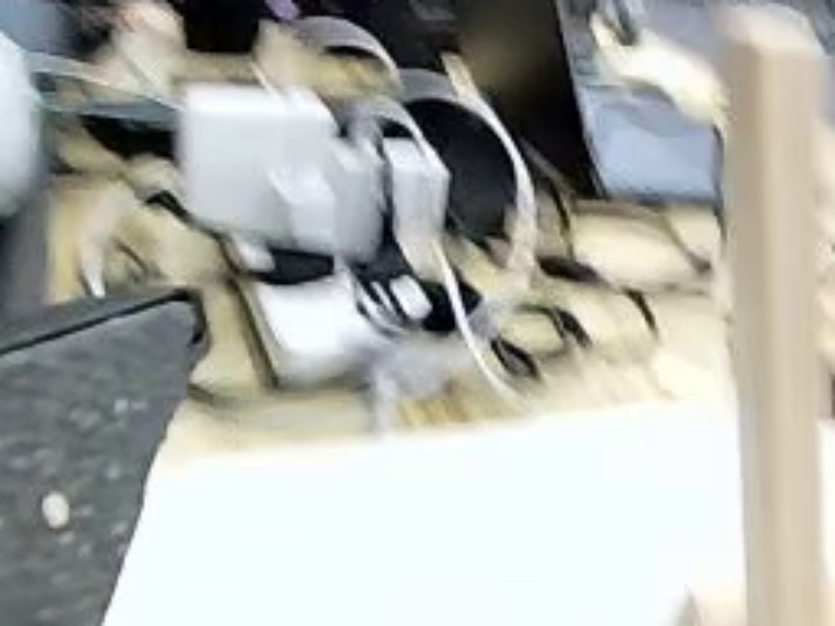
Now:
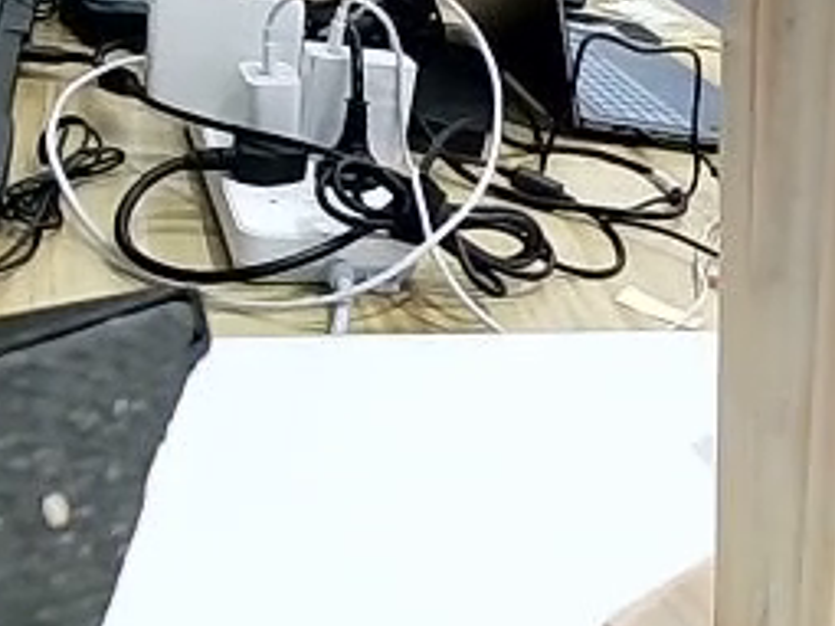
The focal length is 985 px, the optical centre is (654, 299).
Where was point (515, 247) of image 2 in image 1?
[551, 335]
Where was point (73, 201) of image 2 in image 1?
hidden
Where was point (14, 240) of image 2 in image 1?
hidden
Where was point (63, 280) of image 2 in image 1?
hidden
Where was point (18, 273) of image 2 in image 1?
hidden
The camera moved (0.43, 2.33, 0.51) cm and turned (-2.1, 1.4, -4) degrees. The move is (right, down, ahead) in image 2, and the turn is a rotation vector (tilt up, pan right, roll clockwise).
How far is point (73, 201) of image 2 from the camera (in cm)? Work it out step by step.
Match in image 1: hidden, so can't triangulate
Estimated depth ≈ 47.8 cm
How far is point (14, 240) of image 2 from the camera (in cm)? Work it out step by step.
Match in image 1: hidden, so can't triangulate
Estimated depth ≈ 44.4 cm
